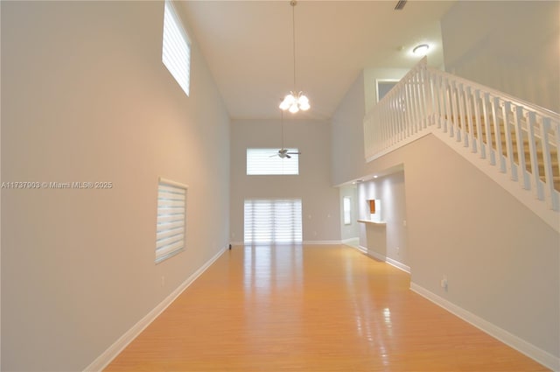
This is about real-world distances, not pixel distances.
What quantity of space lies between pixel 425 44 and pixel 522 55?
2.43 metres

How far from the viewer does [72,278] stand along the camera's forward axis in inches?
70.3

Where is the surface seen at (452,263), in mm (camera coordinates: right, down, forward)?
(2325, 1036, 3094)

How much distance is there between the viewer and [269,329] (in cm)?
271

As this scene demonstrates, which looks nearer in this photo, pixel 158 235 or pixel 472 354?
pixel 472 354

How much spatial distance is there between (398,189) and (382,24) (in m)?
3.54

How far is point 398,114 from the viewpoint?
14.4ft

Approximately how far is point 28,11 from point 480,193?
4.36 m

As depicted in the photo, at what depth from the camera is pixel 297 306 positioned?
3346 mm

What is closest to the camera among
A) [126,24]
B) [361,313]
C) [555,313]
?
[555,313]

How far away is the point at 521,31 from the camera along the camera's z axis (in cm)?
336

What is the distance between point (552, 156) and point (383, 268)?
11.7 feet

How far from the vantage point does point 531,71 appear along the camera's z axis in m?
3.26

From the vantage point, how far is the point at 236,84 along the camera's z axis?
6.91 m

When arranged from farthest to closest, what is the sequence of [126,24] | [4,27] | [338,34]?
[338,34], [126,24], [4,27]

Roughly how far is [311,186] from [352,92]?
12.7 ft

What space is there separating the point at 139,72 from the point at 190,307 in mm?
3205

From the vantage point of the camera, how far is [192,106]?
15.4 feet

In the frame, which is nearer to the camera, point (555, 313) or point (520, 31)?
point (555, 313)

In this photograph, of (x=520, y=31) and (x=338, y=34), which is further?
(x=338, y=34)

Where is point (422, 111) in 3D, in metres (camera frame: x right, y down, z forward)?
(2.28, -1.19, 3.68)

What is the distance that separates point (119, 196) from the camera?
7.78 feet

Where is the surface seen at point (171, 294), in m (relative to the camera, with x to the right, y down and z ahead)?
(-1.67, 1.68, 3.56)
